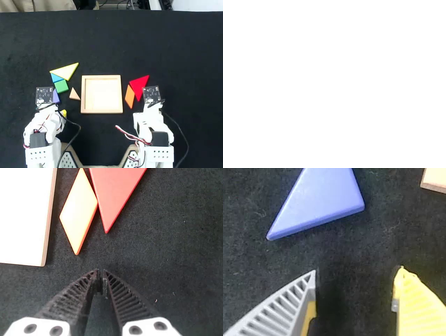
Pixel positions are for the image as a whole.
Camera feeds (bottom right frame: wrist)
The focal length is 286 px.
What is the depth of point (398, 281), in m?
0.122
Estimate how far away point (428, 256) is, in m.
0.136
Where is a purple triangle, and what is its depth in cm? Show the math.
Pixel: (322, 188)
Edges: (298, 178), (359, 212)
Apparent span = √((359 - 298)² + (212 - 178)²) = 70 px
Actual span ≈ 3.3 cm
Depth = focal length · actual span / apparent span = 286 · 3.3 / 70 = 13.5 cm
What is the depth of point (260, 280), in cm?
13.9
